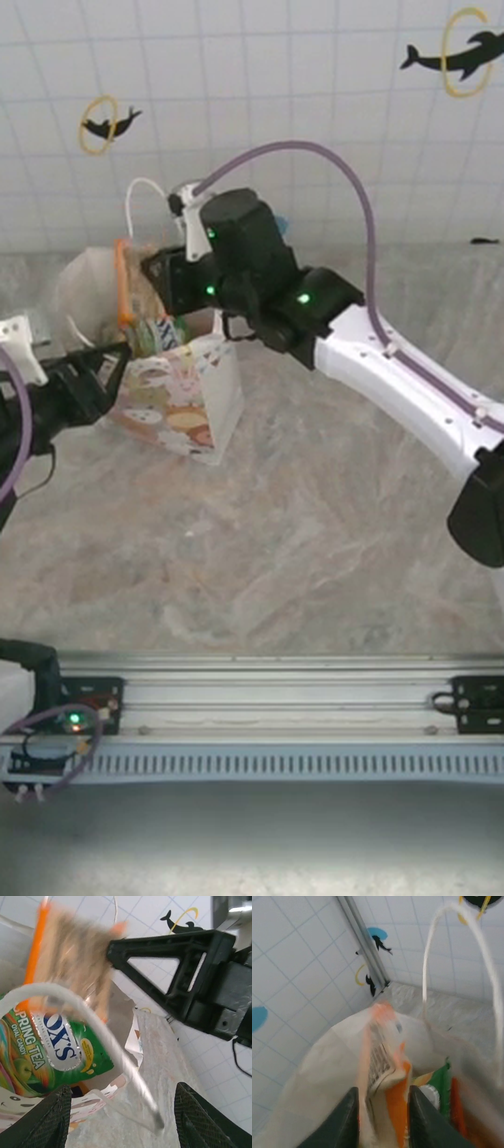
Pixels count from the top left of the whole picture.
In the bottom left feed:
[request] How far am I from the green packet near column 52, row 1048, measured at the fingertips (cm)?
[reply] Approx. 15 cm.
